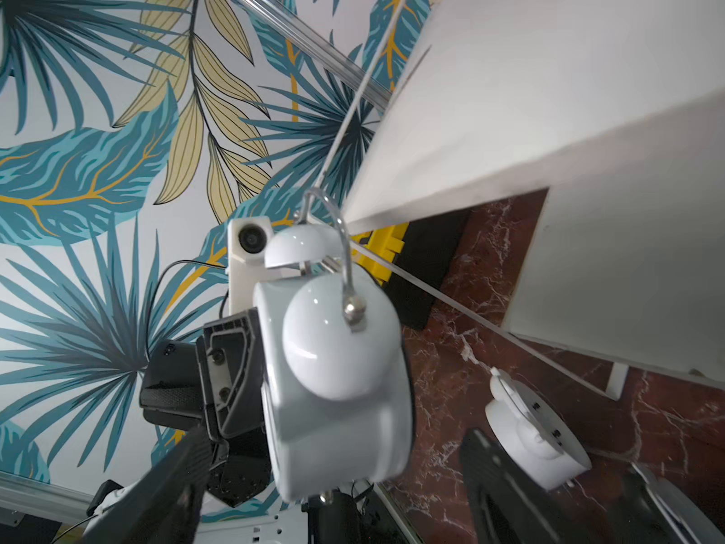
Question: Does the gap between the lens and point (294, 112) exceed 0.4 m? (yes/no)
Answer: Yes.

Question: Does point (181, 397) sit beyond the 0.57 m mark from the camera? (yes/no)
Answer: No.

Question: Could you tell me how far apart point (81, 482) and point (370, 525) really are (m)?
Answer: 0.555

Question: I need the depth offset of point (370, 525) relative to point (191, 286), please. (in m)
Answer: -0.142

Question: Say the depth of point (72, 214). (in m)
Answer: 0.515

